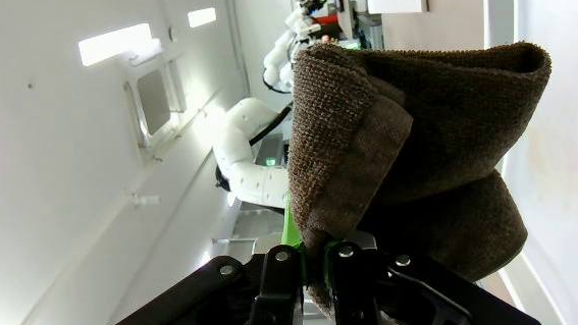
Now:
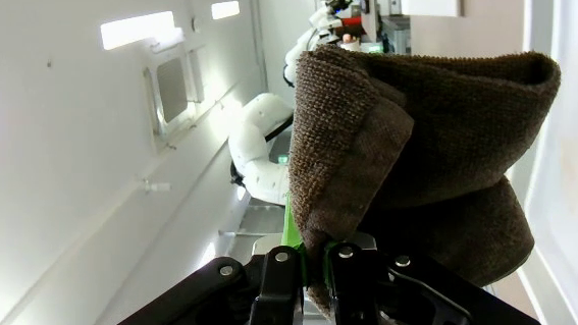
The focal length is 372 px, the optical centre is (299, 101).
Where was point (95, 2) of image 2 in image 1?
[71, 19]
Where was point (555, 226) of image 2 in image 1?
[530, 217]
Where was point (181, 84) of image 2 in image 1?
[163, 95]
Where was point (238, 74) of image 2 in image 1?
[219, 81]
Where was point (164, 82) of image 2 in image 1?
[145, 94]
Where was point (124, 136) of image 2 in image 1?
[110, 151]
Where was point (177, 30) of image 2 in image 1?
[155, 41]
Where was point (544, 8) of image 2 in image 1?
[503, 1]
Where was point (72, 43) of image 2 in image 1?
[51, 62]
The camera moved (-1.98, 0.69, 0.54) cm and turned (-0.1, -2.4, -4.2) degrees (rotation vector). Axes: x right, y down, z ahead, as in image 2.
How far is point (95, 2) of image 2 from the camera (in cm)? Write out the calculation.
In image 1: (71, 19)
Lens distortion: too large to triangulate
Depth ≈ 221.3 cm
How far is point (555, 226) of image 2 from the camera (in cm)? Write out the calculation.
In image 1: (530, 217)
Lens distortion: too large to triangulate
Depth ≈ 28.3 cm
